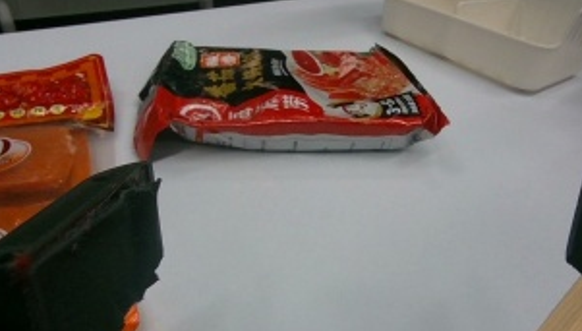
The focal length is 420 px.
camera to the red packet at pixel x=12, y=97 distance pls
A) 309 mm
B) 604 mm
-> A
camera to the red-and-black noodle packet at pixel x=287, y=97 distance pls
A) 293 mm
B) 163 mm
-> A
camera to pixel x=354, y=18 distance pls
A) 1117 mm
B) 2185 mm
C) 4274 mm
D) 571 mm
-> D
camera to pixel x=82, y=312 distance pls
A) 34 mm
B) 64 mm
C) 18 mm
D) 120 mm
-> B
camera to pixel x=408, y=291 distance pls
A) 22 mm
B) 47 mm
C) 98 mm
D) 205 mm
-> D
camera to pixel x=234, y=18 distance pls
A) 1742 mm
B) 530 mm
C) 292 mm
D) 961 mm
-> B
